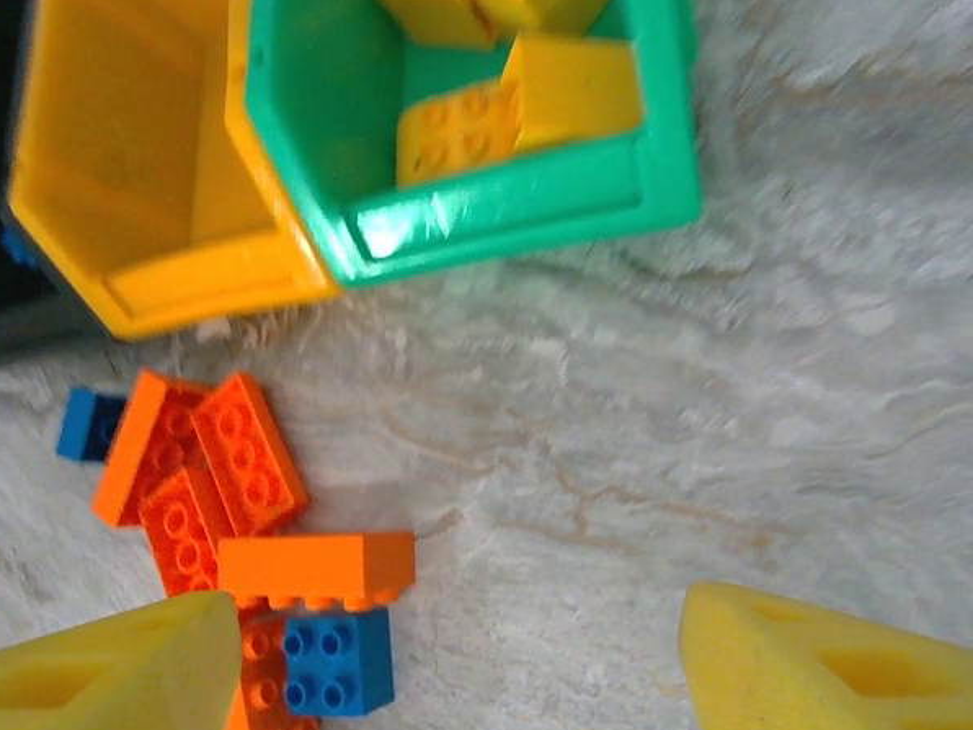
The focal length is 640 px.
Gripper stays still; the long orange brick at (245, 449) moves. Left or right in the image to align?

Right

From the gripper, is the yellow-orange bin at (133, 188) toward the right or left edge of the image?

Left

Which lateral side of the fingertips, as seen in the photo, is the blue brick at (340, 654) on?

Left

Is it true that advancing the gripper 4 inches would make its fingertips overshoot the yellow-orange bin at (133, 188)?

Nope

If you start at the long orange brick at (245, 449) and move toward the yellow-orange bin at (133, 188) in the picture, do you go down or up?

Up

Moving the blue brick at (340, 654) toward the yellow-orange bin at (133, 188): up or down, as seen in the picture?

Up

